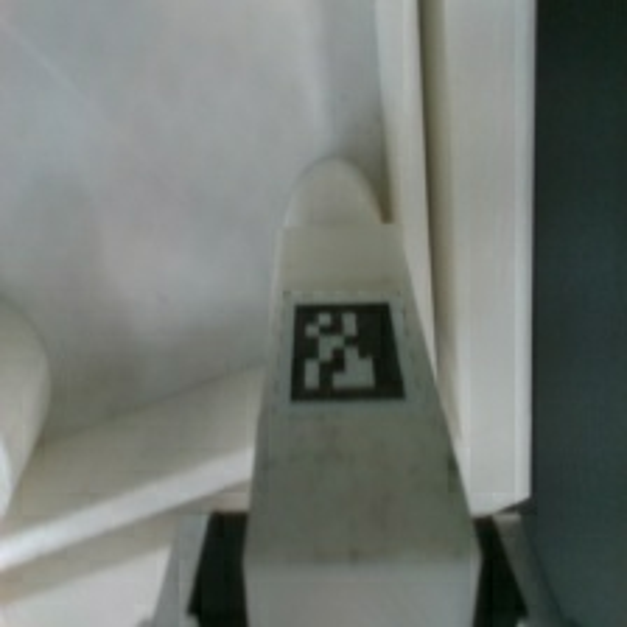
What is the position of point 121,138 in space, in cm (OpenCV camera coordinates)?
(-5.8, -2.8, 13.2)

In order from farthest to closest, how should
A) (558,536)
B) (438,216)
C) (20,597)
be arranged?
(558,536)
(20,597)
(438,216)

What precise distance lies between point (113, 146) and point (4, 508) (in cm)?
7.0

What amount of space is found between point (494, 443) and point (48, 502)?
0.462 feet

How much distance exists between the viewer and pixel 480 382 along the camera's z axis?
0.130 metres

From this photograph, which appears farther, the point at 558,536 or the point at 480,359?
the point at 558,536

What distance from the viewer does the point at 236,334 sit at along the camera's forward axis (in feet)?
0.499

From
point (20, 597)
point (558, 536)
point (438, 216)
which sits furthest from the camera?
point (558, 536)

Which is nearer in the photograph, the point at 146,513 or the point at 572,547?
the point at 146,513

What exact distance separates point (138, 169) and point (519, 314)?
11.4 cm

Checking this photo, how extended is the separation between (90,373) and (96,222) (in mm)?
32

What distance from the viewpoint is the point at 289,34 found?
12.6 centimetres

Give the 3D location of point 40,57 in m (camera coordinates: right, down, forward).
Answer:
(-0.078, -0.040, 0.124)

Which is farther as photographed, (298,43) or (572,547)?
(572,547)

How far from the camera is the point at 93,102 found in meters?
0.128

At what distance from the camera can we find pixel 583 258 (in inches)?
6.04

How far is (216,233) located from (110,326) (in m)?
0.041

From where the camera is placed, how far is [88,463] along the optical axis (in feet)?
0.488

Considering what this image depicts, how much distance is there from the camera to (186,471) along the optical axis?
5.49 inches

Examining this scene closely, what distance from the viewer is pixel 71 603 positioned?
147 mm

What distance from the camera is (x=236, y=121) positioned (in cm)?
13.2

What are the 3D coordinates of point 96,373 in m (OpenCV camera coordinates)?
(-0.076, 0.013, 0.153)

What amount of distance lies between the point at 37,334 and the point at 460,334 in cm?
13.5
